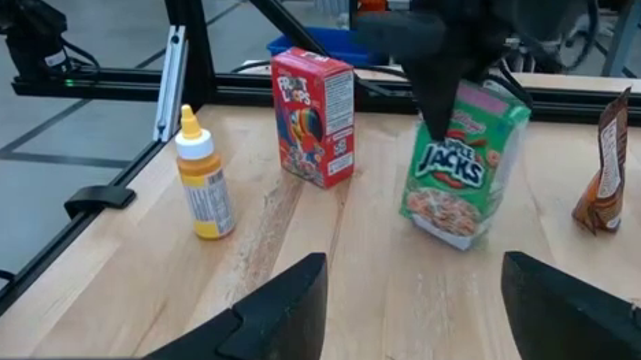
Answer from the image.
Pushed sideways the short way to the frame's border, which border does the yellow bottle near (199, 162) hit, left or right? left
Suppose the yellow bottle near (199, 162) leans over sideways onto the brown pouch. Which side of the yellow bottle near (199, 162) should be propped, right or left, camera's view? right
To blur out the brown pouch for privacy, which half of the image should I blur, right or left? right
